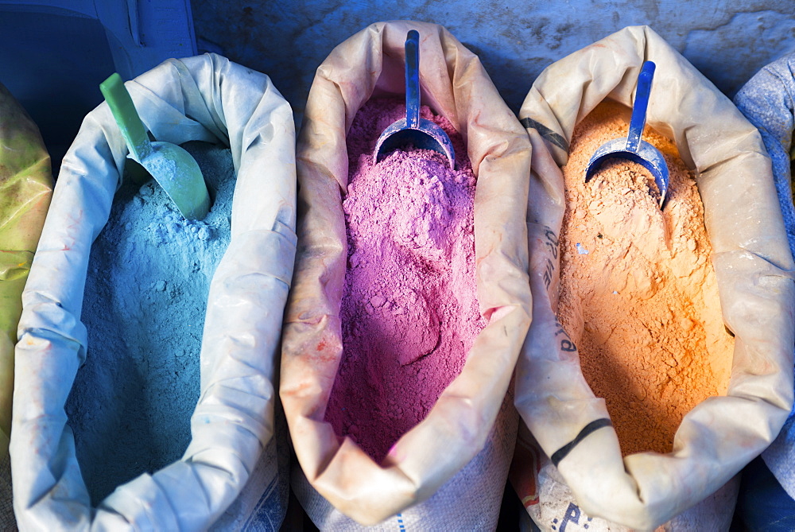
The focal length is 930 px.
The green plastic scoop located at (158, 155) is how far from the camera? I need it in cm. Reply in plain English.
The range from the camera to the green plastic scoop located at (158, 155) is 116.8 cm.

